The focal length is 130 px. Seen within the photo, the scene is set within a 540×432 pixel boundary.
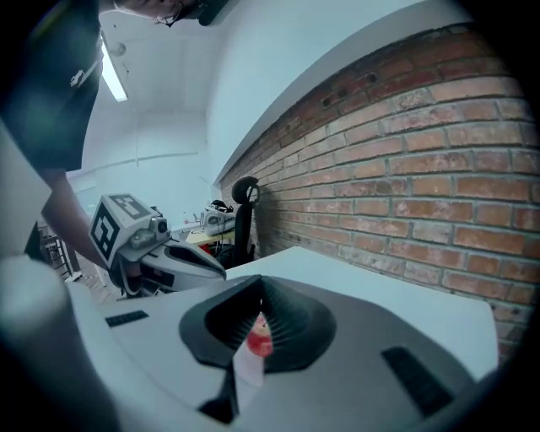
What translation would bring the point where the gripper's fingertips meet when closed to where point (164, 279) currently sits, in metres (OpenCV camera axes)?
(-0.115, 0.023, 0.011)

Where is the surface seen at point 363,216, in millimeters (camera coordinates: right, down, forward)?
(303, 3, 352)

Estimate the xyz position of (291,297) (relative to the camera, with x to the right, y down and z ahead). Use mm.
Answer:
(15, 52, 72)

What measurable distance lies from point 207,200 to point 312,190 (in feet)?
7.07

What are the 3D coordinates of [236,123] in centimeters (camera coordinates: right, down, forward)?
(-21.8, -63.9, 76.5)

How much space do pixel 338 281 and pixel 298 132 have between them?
0.62 m

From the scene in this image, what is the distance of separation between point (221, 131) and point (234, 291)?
1491 millimetres

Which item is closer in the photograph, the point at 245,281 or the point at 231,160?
the point at 245,281

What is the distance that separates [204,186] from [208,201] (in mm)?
292

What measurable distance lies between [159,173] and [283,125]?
227.6cm

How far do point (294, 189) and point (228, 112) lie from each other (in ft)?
3.07

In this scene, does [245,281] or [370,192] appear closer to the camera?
[245,281]

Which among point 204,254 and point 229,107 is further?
point 229,107

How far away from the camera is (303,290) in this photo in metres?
0.08

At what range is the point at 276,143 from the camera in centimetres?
66.6

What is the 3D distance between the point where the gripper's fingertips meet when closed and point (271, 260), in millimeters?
456

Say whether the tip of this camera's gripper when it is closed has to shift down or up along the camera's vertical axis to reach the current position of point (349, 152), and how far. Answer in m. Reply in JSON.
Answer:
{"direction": "up", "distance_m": 0.259}

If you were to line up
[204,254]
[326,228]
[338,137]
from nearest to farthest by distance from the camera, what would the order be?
[204,254]
[338,137]
[326,228]

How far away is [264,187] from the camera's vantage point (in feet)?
2.83

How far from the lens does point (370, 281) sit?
29.6cm

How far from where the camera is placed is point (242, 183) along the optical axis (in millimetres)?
672

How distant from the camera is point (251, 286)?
9.2cm

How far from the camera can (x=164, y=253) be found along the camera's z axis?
0.14 m

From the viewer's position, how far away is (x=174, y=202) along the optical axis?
191.4 cm

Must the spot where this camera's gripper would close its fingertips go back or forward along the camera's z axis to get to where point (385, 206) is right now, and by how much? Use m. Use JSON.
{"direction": "forward", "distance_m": 0.182}

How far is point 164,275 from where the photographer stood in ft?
0.38

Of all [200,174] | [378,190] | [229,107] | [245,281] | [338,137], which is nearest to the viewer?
[245,281]
